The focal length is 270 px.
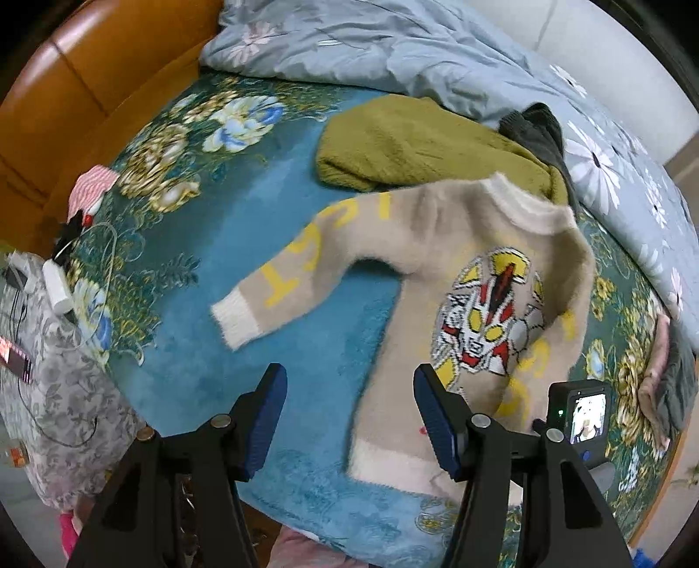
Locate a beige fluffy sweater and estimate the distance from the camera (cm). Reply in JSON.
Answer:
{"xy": [420, 271], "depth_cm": 34.3}

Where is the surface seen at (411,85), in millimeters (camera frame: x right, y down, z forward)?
(127, -420, 397)

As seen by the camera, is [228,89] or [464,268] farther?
[228,89]

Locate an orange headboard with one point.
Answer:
(88, 74)

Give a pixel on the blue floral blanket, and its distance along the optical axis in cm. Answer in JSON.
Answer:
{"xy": [175, 245], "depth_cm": 38.8}

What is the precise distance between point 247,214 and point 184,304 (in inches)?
6.76

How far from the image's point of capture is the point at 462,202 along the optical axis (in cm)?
32.2

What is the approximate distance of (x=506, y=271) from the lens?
325 mm

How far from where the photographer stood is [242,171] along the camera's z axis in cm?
41.6

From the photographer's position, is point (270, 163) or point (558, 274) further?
point (270, 163)

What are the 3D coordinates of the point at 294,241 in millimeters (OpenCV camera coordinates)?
(-73, -77, 361)

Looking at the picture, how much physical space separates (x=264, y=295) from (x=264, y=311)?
0.022 metres

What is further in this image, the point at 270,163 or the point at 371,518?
the point at 270,163

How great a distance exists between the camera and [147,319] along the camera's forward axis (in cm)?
35.7

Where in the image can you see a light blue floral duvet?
(437, 48)

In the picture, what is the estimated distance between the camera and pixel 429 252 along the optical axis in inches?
13.36

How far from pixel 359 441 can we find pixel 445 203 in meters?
0.325

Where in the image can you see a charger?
[57, 284]

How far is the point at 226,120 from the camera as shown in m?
0.458

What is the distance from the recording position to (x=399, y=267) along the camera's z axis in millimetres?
338

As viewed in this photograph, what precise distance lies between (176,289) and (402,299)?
34.6cm

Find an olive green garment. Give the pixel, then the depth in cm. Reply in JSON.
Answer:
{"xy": [411, 144], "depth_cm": 34.8}

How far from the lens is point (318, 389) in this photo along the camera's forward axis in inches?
12.87
